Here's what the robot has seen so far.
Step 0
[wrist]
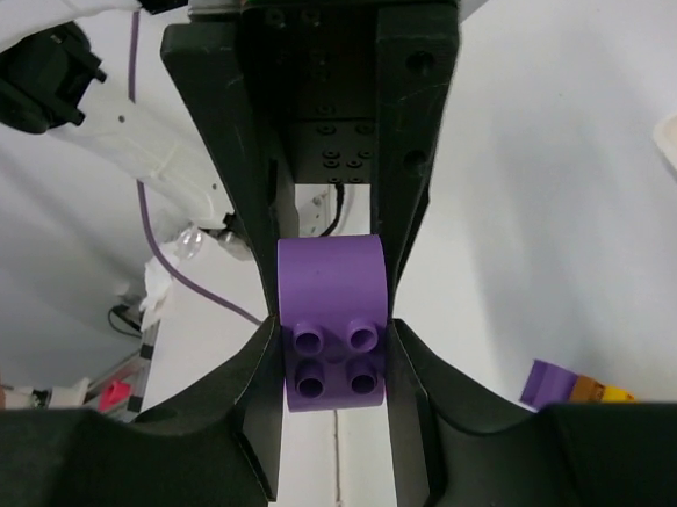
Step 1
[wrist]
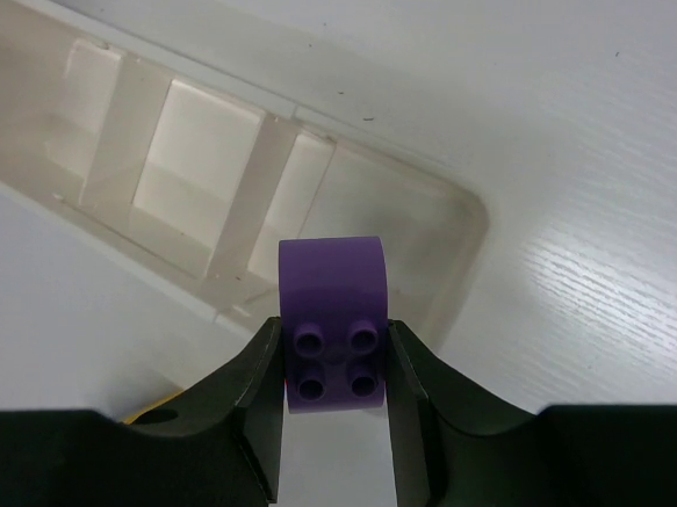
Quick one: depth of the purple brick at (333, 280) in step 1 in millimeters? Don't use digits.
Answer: One hundred thirty-one millimetres
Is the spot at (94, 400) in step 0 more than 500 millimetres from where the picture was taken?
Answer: Yes
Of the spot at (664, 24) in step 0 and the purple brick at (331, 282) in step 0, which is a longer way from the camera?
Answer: The spot at (664, 24) in step 0
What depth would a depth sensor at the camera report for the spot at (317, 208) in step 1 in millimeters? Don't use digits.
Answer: Two hundred thirty-nine millimetres
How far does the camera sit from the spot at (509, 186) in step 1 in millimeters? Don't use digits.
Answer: Two hundred ten millimetres
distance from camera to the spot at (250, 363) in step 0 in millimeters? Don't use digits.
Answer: One hundred millimetres
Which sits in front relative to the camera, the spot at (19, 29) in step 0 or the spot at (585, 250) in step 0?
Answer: The spot at (19, 29) in step 0
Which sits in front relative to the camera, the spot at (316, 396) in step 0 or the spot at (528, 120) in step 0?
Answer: The spot at (316, 396) in step 0
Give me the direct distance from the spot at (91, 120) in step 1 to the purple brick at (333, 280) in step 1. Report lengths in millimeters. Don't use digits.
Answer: Two hundred thirty-three millimetres
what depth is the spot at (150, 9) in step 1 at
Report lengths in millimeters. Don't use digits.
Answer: Two hundred sixty-seven millimetres
